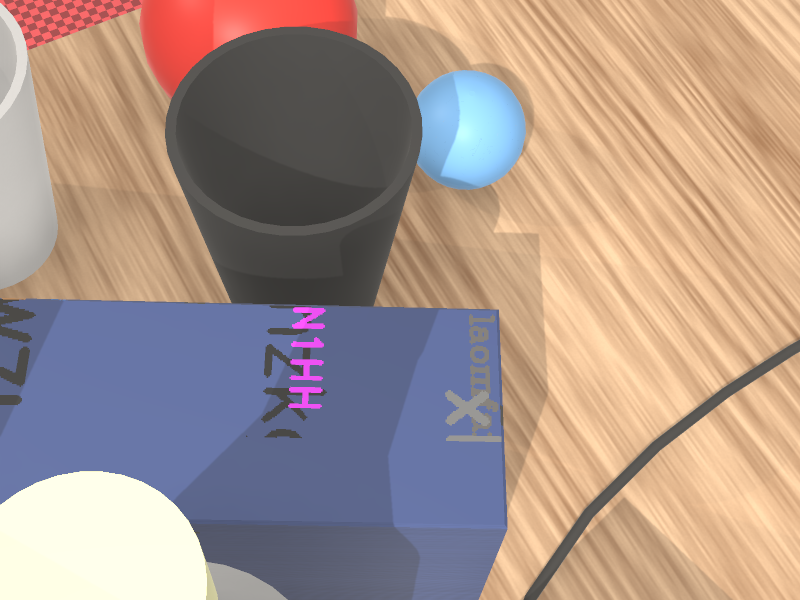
farther from camera (pixel (x=376, y=470) vs the cup seen at (x=296, y=163)): cup seen at (x=296, y=163)
depth reading for the ball seen at (x=469, y=129) (mm): 410
camera depth of pixel (x=232, y=505) (mm): 288
pixel (x=515, y=244) depth beyond pixel (x=220, y=150) (mm): 62
pixel (x=172, y=535) depth from viewpoint (mm): 143
line length the cup seen at (x=296, y=163) to pixel (x=376, y=470) (mm): 140
